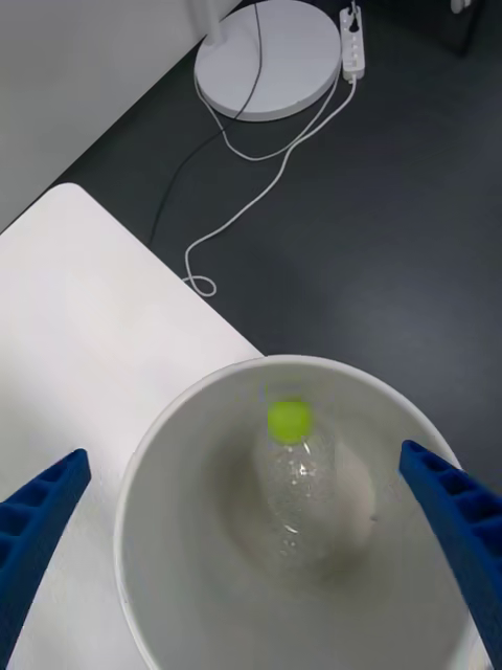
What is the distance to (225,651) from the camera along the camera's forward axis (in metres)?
0.265

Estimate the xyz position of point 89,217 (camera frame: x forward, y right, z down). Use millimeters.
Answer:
(606, -233, -180)

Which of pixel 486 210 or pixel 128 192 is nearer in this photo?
pixel 486 210

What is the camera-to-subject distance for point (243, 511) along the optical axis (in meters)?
0.437

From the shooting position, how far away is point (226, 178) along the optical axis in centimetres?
144.9

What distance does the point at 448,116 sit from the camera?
55.00 inches

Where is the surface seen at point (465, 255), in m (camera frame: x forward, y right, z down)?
(1.227, 0.659, -0.248)

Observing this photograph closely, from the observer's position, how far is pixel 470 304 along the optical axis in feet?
3.865

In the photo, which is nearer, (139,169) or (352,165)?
(352,165)

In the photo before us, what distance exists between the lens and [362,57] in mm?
1473

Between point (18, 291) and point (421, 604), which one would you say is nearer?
point (421, 604)

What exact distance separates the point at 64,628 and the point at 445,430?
3.178 feet

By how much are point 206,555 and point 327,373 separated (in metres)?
0.198

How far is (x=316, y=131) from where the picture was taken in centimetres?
145.7

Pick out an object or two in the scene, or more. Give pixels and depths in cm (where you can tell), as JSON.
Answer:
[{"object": "power strip", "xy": [352, 42], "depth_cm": 149.6}, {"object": "clear plastic bottle", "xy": [298, 471]}, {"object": "gray bin", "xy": [178, 544], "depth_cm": 30.6}]

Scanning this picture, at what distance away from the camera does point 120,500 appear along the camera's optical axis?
25.0 cm

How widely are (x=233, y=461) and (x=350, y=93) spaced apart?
1.530 metres

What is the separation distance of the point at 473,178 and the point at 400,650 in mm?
1425
